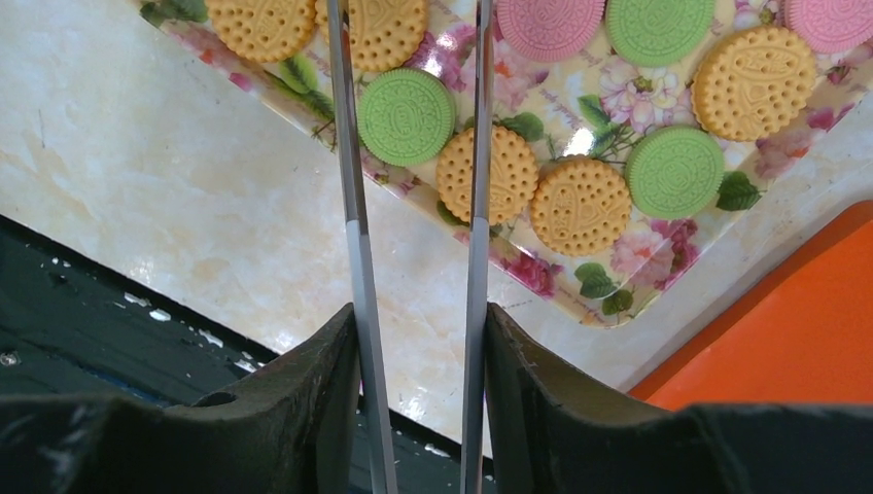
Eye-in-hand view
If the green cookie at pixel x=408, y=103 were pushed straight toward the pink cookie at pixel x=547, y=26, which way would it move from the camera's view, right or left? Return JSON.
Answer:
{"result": "right"}
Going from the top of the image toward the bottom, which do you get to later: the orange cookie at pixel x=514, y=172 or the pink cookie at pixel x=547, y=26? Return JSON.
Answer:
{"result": "the orange cookie"}
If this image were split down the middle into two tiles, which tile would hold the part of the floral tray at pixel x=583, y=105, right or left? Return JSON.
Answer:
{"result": "right"}
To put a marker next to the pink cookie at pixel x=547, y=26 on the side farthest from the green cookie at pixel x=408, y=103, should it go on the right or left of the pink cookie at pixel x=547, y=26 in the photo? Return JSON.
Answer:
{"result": "right"}
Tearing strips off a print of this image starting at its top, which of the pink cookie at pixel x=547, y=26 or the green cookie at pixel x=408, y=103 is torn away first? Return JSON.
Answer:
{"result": "the pink cookie"}
